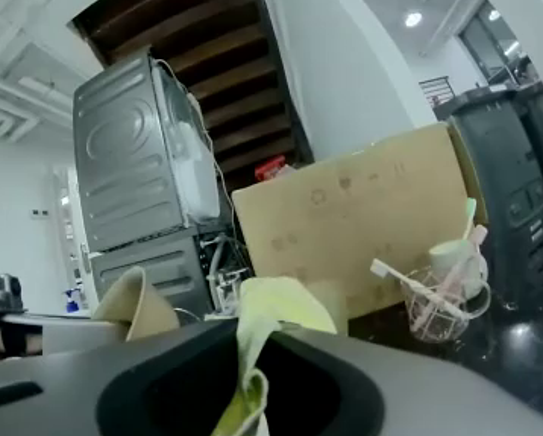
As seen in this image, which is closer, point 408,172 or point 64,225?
point 408,172

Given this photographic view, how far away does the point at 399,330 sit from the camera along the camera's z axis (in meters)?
0.344

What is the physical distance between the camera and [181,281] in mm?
731

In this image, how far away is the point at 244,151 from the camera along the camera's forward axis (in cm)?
218.5

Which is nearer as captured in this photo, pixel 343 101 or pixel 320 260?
pixel 320 260

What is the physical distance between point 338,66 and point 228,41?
0.939 metres

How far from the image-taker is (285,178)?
0.453 meters

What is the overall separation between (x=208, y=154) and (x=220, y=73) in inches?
39.45

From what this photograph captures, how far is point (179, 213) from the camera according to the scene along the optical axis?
73.6 cm

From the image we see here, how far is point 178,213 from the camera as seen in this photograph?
0.735 m

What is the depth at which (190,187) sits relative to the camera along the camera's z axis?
0.782 metres

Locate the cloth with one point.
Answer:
(267, 321)

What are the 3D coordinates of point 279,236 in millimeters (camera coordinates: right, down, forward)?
(17, 37, 462)

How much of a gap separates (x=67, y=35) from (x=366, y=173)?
1.917 meters

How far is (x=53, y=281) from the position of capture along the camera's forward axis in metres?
1.563

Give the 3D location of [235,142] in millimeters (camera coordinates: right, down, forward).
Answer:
(-318, -693, 1994)

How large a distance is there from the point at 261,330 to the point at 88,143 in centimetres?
108.0
